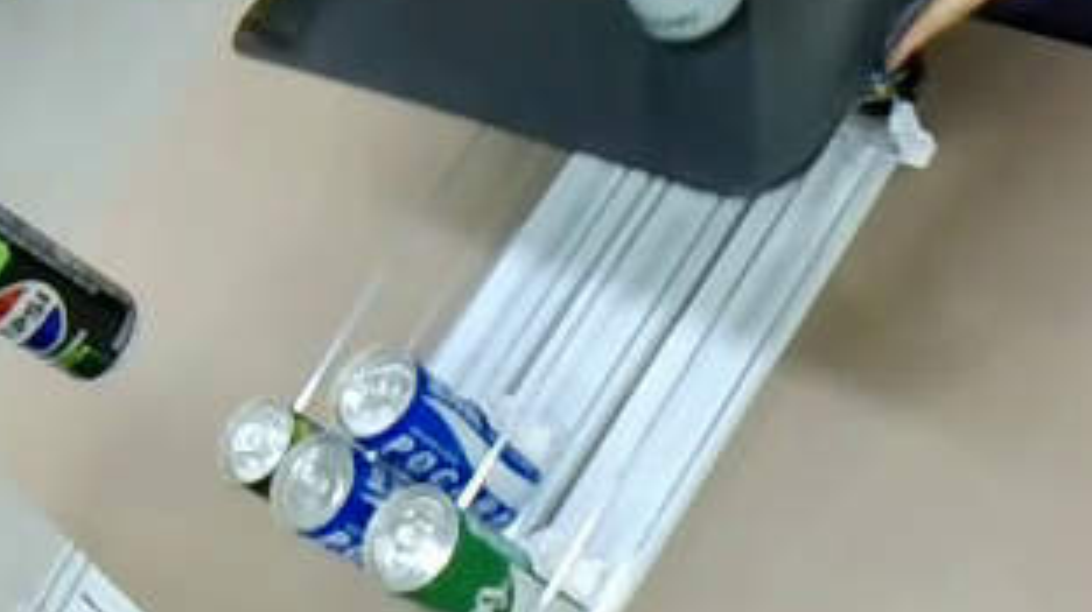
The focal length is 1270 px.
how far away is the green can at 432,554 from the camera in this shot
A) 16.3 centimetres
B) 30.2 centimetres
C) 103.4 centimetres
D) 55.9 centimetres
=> D) 55.9 centimetres
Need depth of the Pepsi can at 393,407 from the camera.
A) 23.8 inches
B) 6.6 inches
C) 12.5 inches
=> A) 23.8 inches
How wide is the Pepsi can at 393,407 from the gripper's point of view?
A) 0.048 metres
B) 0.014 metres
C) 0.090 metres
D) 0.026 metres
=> A) 0.048 metres
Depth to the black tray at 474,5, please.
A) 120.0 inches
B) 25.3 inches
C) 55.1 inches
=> B) 25.3 inches
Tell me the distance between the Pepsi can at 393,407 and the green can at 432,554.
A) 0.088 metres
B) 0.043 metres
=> A) 0.088 metres
